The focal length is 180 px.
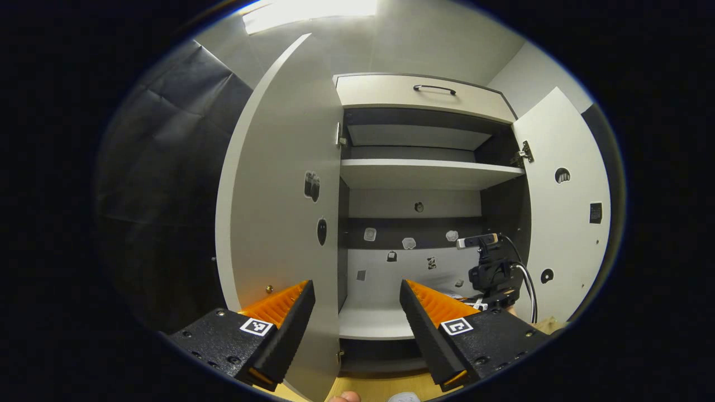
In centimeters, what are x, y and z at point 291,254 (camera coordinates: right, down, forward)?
(-6.0, 5.3, 15.0)

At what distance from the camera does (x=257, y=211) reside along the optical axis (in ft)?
0.352

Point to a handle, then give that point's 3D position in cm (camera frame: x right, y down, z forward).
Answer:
(434, 88), at (20.8, -34.8, 34.9)

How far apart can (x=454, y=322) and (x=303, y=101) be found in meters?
0.251

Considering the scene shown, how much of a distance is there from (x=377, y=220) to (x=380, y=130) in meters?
0.304

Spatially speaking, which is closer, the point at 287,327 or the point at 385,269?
the point at 287,327

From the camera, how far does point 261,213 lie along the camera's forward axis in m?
0.112

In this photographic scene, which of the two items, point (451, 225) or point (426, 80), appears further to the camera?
point (451, 225)

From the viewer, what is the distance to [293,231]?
158 millimetres

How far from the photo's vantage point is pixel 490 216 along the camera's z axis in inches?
17.64

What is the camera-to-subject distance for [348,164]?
340 millimetres

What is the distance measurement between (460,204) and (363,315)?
0.484 metres

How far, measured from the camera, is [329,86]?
0.838 ft

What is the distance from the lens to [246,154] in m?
0.093

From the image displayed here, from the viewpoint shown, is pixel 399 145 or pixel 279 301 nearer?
pixel 279 301

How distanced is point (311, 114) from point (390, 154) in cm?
42.4

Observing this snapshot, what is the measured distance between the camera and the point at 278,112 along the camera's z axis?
12.3 cm

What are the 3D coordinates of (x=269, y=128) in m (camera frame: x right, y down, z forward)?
(-0.067, -0.065, 0.114)
